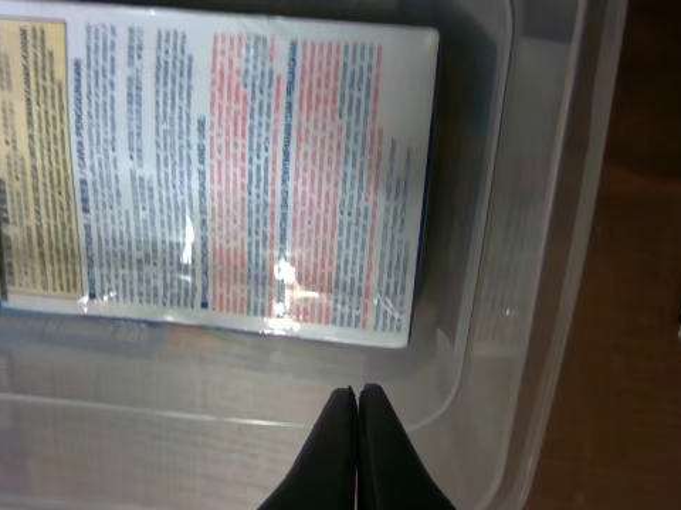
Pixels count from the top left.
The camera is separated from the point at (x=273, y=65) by 13.0 cm.
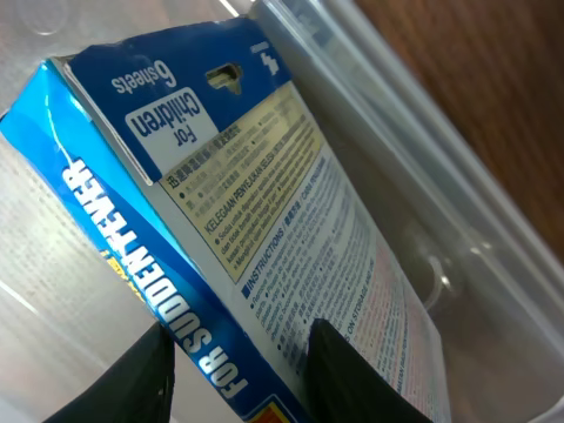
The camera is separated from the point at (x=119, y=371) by 6.4 cm.
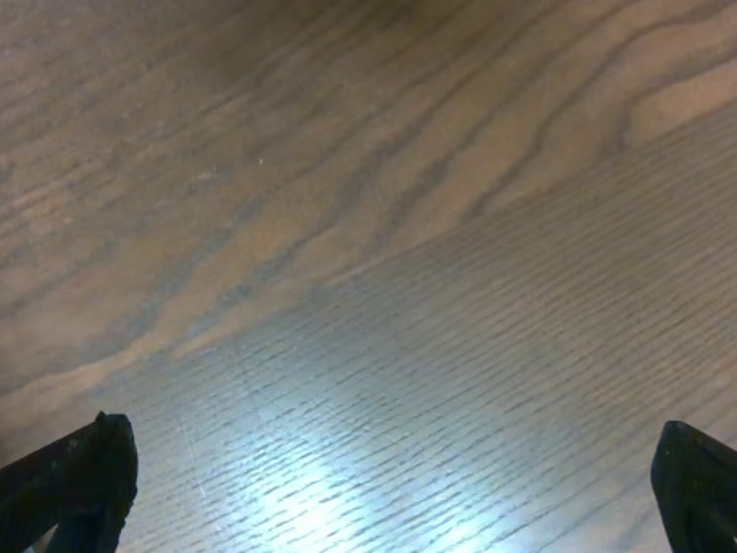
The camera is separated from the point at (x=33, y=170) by 22.4 cm.
